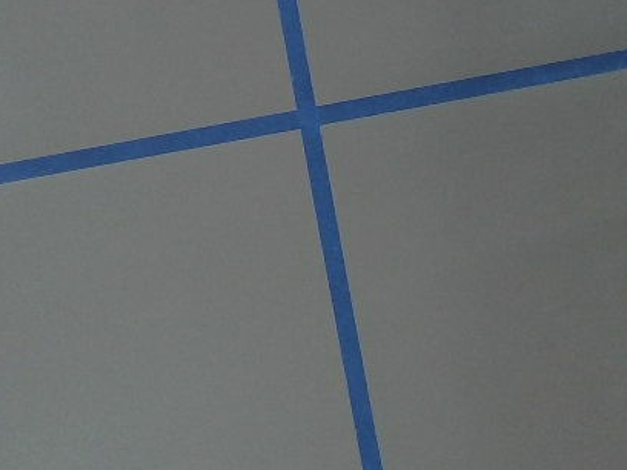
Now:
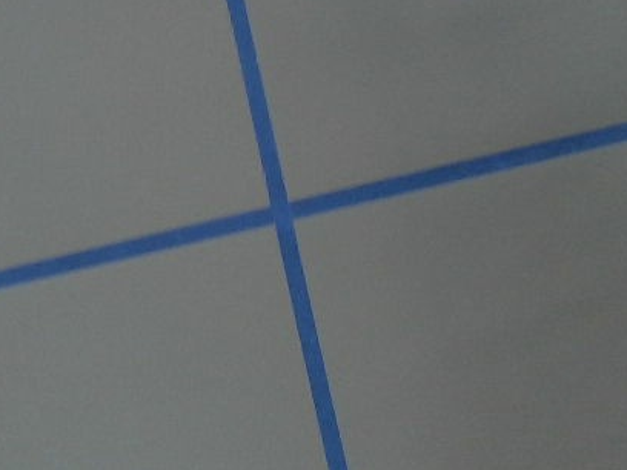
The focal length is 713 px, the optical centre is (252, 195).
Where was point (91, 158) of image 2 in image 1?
[110, 51]
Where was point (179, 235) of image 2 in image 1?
[199, 136]
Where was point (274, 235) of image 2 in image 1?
[299, 140]
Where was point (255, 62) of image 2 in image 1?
out of view
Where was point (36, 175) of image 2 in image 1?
[50, 66]
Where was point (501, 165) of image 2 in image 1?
[542, 77]
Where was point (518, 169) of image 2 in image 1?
[559, 82]
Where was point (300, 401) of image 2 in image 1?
[318, 313]
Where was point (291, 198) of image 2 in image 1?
[318, 103]
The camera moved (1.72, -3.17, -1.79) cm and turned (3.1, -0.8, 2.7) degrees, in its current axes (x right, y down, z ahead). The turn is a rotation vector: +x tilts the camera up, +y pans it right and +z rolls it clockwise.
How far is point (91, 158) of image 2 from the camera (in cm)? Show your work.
Match in image 1: (110, 51)
Lens distortion: small
Without the rotation = (110, 51) rotated by (-3.1, 0.8, -2.7) degrees = (116, 98)
Disparity in y = 98 - 158 = -60 px
Pixels from centre = 98 - 195 = -97 px
Depth = (focal length * move down - pixels from centre * move ahead) / disparity = (713 * (-3.17) - (-97) * (-1.79)) / (-60) = (-2260.21 - 173.63) / (-60) = -2433.84 / (-60) = 40.6 cm
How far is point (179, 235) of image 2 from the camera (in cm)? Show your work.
Match in image 1: (199, 136)
Lens distortion: small
Without the rotation = (199, 136) rotated by (-3.1, 0.8, -2.7) degrees = (207, 177)
Disparity in y = 177 - 235 = -58 px
Pixels from centre = 177 - 195 = -18 px
Depth = (focal length * move down - pixels from centre * move ahead) / disparity = (713 * (-3.17) - (-18) * (-1.79)) / (-58) = (-2260.21 - 32.22) / (-58) = -2292.43 / (-58) = 39.5 cm
